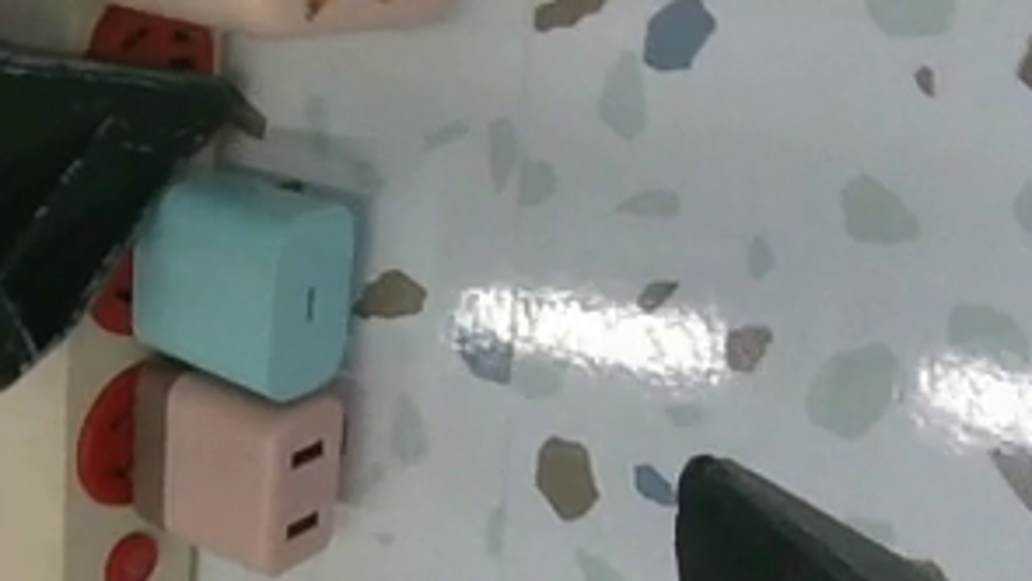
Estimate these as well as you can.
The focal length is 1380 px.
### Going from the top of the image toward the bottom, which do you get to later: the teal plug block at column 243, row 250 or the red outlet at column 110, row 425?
The red outlet

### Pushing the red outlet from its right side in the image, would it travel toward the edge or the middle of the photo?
The edge

